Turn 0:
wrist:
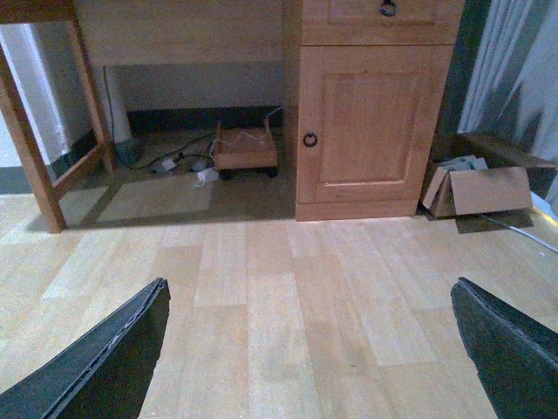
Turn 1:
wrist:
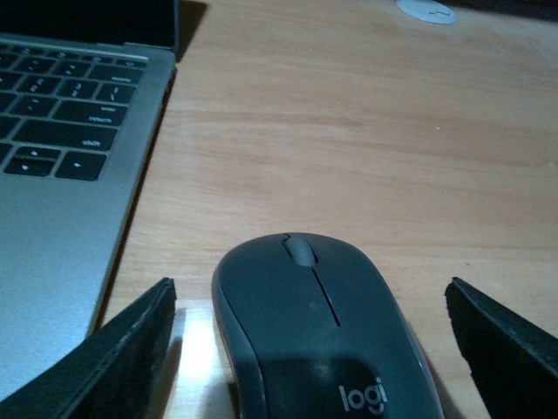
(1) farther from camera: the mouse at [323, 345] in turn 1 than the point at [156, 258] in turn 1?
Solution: No
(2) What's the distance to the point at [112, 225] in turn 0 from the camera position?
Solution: The camera is 115.2 centimeters from the point at [112, 225] in turn 0.
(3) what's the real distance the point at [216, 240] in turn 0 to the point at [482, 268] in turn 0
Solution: Roughly 75.4 centimeters.
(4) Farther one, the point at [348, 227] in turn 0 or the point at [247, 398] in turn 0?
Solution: The point at [348, 227] in turn 0.
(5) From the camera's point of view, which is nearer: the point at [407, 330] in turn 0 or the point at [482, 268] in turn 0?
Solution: The point at [407, 330] in turn 0 sits closer.
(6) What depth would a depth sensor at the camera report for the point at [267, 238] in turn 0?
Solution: I'd say 106.6 centimeters.
